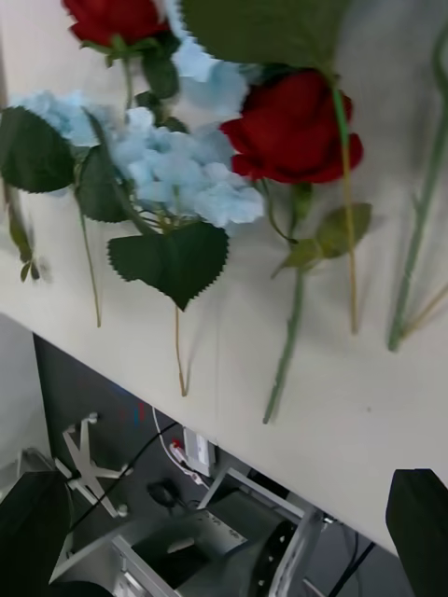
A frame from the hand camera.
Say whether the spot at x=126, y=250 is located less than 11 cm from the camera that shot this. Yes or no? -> No
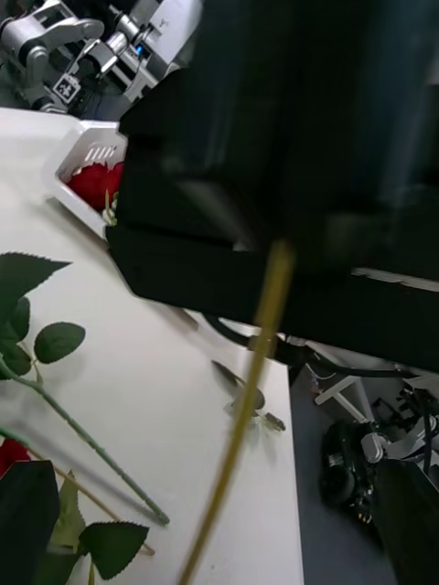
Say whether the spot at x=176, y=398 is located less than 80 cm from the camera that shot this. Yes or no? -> Yes
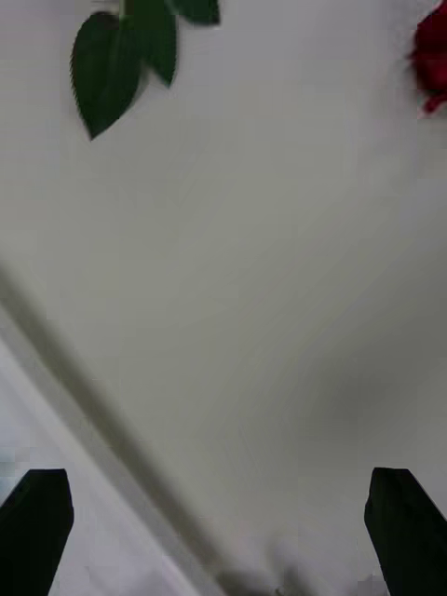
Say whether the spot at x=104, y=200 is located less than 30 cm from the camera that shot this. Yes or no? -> Yes
